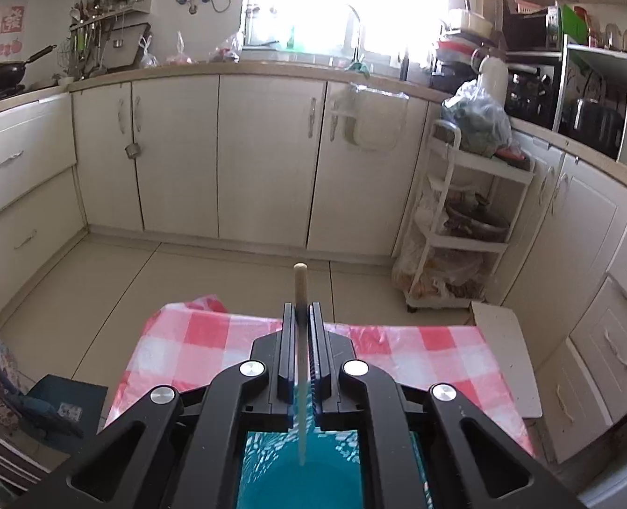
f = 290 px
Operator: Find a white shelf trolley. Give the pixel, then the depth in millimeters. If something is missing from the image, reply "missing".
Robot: (462,225), 865 mm
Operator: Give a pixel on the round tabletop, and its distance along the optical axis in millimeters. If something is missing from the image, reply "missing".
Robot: missing
